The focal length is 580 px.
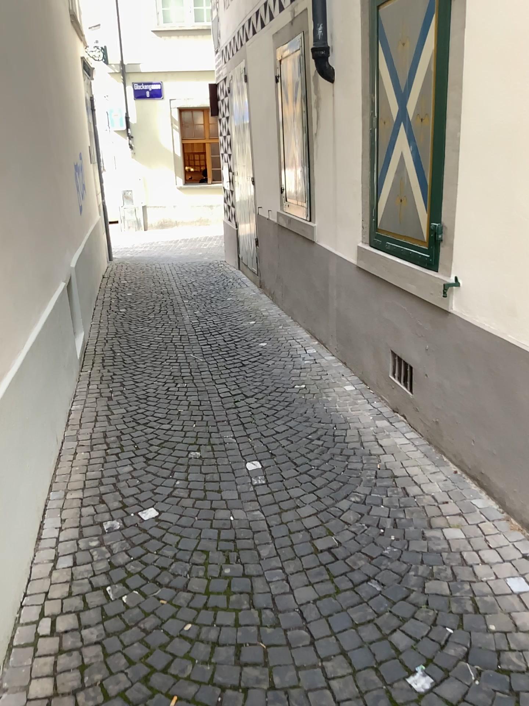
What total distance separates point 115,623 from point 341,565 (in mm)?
914

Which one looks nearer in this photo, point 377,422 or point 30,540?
point 30,540

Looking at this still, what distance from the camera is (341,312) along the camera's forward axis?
4605mm

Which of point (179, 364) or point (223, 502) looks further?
point (179, 364)

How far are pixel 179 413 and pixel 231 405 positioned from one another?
0.37 m

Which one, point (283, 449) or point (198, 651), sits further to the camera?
point (283, 449)

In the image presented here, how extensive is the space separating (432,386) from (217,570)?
1.57 metres

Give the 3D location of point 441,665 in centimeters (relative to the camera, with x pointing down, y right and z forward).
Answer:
(105, 58, 192)

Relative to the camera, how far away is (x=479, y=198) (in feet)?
8.57

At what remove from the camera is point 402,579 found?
231 cm

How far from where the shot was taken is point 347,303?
446 centimetres

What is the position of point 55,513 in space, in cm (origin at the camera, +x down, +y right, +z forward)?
(79, -98, 276)

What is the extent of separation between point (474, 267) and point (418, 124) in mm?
885

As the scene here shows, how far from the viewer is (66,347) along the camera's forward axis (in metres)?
4.09

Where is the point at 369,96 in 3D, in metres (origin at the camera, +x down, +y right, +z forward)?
(-1.55, 0.66, 3.64)

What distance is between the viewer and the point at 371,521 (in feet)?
8.81

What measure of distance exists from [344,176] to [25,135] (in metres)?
2.16

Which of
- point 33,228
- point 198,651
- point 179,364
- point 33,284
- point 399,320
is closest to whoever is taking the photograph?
point 198,651

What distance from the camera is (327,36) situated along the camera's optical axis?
412cm

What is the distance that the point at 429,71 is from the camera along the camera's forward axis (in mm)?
2883

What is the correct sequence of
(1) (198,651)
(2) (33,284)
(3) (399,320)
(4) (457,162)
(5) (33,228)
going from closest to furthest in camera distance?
(1) (198,651) → (4) (457,162) → (2) (33,284) → (5) (33,228) → (3) (399,320)

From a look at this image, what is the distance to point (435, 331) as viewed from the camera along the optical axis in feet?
10.3

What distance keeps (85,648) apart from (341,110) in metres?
3.60
